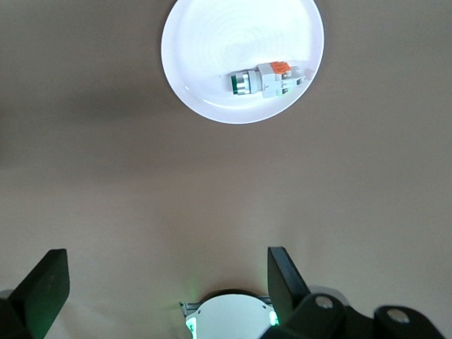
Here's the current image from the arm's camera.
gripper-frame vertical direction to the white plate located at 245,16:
up
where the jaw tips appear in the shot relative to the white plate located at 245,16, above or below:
below
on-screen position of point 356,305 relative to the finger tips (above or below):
below
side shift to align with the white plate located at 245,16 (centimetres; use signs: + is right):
+7.5
